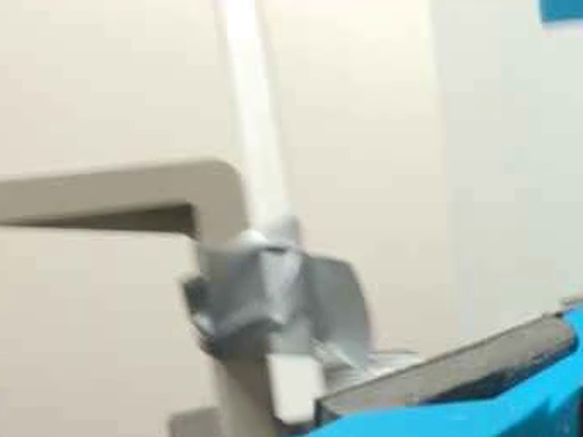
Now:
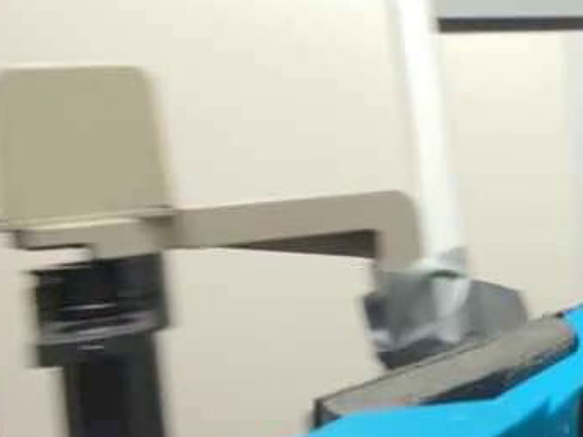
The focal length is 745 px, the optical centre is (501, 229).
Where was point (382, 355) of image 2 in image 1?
[208, 344]
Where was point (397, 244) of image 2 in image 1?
[215, 219]
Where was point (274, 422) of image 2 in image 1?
[138, 430]
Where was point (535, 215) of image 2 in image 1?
[418, 200]
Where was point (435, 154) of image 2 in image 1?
[260, 118]
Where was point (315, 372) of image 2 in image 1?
[183, 375]
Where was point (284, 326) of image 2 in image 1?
[146, 327]
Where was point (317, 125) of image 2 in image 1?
[175, 109]
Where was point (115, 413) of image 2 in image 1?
out of view
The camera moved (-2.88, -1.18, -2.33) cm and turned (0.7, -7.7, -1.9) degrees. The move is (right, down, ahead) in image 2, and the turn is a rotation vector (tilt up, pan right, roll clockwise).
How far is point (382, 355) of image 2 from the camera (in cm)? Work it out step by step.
Same point in image 1: (208, 344)
Lens distortion: small
Corrected for the turn = (208, 344) rotated by (-0.7, 7.7, 1.9) degrees = (314, 341)
Disparity in x = 314 - 382 = -68 px
Pixels from centre = 314 - 501 = -187 px
Depth = (focal length * move right - pixels from centre * move ahead) / disparity = (745 * (-2.88) - (-187) * (-2.33)) / (-68) = (-2145.6 - 435.71) / (-68) = -2581.31 / (-68) = 38.0 cm
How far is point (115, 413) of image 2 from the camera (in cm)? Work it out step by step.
Same point in image 1: out of view, so can't triangulate
Depth by eye ~ 33.9 cm
